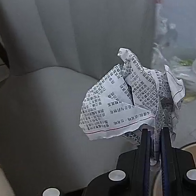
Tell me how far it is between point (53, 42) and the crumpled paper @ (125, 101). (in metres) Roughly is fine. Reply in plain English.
distance from point (53, 42) to the crumpled paper @ (125, 101) is roughly 0.47 m
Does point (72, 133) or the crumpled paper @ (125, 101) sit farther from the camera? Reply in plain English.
Comparing point (72, 133) with the crumpled paper @ (125, 101), the object at greater depth is point (72, 133).
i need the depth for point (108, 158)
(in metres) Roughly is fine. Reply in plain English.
The range from the camera to point (108, 158) is 0.42 m.
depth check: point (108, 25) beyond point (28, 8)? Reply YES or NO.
NO
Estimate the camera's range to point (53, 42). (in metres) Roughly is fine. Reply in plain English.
The camera is separated from point (53, 42) by 0.55 m.
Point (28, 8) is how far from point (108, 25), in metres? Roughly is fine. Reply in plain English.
Between point (108, 25) and point (28, 8), the distance is 0.25 m.
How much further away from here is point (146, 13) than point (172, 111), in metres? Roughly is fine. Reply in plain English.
From the camera, point (146, 13) is more distant than point (172, 111) by 0.14 m.
